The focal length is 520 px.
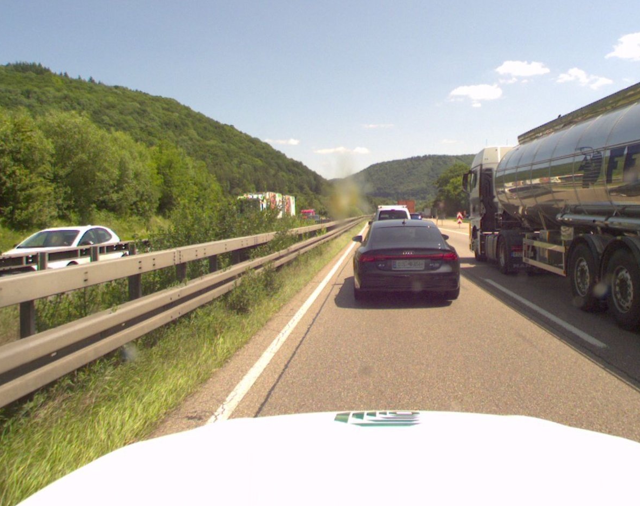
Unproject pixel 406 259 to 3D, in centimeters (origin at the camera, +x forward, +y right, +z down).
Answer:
(831, 142, 9)

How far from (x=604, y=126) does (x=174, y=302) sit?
648 cm

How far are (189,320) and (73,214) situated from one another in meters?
43.7

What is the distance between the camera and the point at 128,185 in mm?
57270

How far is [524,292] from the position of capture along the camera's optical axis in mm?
9439

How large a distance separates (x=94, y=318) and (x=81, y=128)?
45.1m

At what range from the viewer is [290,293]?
982cm

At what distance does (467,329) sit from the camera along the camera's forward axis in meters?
6.65

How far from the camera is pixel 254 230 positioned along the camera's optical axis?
1135 cm

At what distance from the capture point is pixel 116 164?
5303 cm

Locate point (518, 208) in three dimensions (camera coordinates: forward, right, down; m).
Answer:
(12.49, 4.96, -1.09)

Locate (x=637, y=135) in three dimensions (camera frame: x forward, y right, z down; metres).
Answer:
(6.07, 3.97, -1.44)

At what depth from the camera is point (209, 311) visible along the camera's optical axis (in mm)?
7071

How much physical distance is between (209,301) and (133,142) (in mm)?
58447

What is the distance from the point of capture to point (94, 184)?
46643mm

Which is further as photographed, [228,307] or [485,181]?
[485,181]

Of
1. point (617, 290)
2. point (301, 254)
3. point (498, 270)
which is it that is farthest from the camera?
point (301, 254)

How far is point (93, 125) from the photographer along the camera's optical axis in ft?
149

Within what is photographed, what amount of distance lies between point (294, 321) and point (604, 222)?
4.77 meters

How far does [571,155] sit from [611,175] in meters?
1.68

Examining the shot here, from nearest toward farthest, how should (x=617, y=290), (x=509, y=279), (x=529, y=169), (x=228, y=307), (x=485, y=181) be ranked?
(x=617, y=290), (x=228, y=307), (x=529, y=169), (x=509, y=279), (x=485, y=181)

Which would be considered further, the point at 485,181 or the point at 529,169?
the point at 485,181

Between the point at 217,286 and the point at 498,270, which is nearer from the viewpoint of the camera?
the point at 217,286
